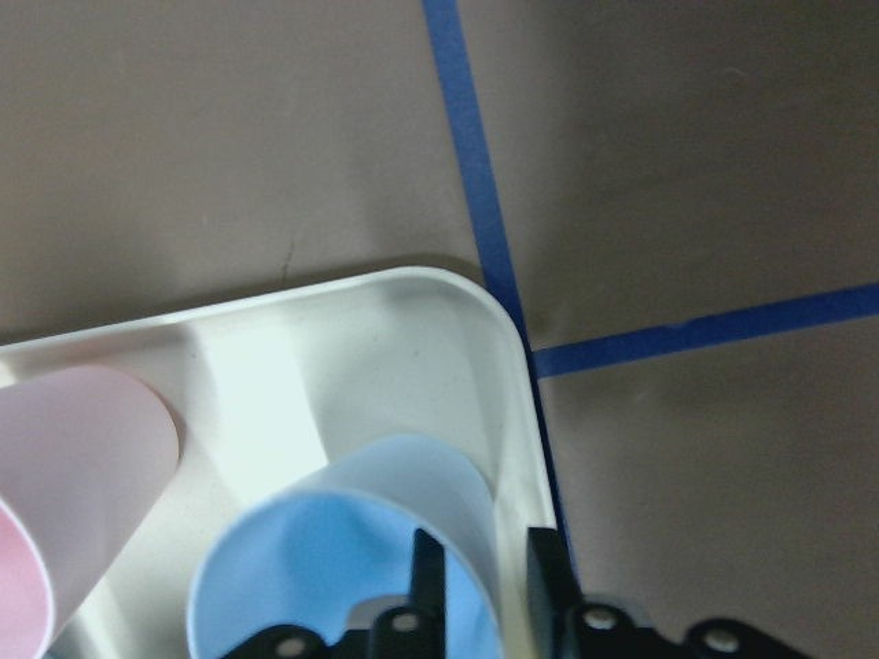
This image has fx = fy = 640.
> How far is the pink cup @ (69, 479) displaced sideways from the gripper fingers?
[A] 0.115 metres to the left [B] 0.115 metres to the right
[A] 0.115 metres to the left
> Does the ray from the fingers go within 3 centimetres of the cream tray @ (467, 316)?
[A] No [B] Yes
[A] No
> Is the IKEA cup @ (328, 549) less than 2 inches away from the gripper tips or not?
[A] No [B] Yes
[A] No
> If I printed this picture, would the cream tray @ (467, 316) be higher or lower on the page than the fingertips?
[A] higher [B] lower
[A] higher
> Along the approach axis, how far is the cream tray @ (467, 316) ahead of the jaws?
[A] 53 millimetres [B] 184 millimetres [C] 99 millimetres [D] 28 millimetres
[A] 53 millimetres
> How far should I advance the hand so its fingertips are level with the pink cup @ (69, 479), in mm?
15 millimetres.
